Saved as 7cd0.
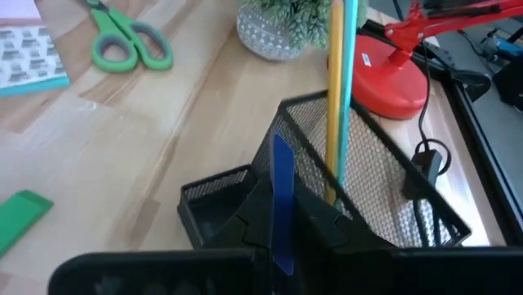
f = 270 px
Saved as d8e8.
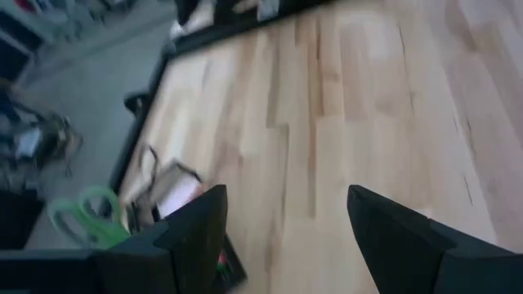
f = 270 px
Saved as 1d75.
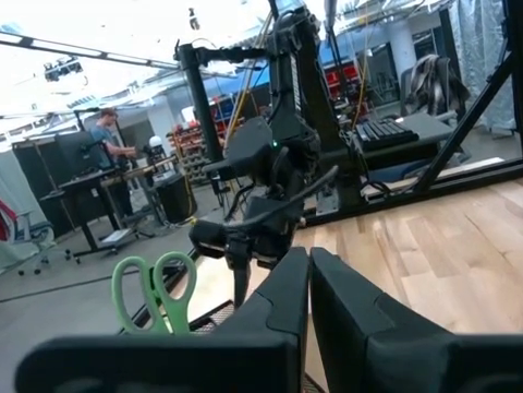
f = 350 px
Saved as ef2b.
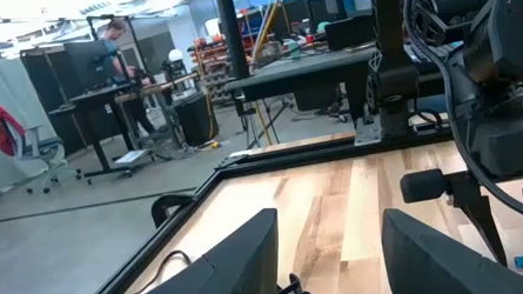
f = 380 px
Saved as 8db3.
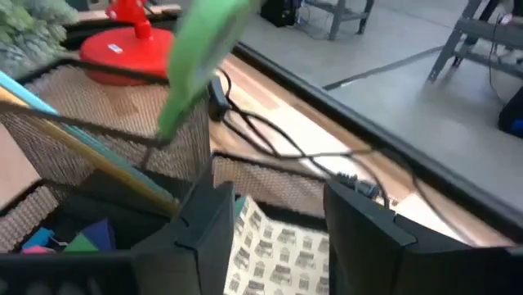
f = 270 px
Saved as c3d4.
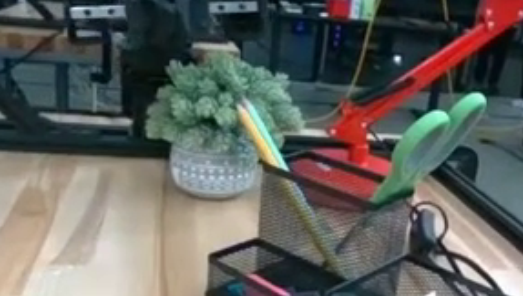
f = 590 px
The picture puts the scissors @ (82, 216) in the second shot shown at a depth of 31 cm.
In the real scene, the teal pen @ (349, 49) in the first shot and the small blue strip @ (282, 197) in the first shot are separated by 10 cm, point to point.
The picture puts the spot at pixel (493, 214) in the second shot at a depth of 28 cm.
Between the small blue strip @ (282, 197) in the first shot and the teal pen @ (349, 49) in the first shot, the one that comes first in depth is the small blue strip.
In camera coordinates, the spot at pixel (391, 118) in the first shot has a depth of 34 cm.
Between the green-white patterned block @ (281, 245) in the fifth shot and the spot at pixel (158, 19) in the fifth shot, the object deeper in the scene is the spot at pixel (158, 19) in the fifth shot.
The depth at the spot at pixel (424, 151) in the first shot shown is 28 cm.
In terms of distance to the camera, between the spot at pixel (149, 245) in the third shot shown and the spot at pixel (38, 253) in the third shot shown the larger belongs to the spot at pixel (38, 253) in the third shot shown.
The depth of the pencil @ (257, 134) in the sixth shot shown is 44 cm.
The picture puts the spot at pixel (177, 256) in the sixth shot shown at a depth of 49 cm.
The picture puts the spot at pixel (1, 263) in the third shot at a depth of 386 cm.
